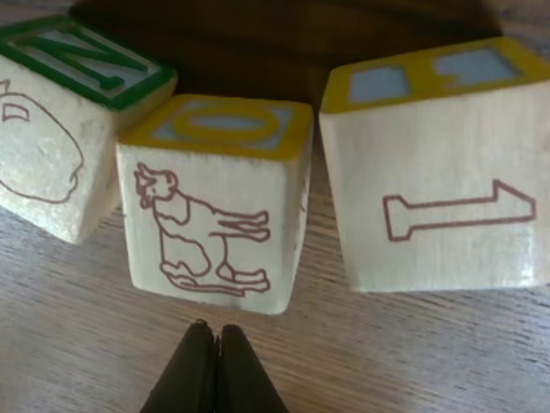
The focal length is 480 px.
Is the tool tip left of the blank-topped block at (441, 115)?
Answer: yep
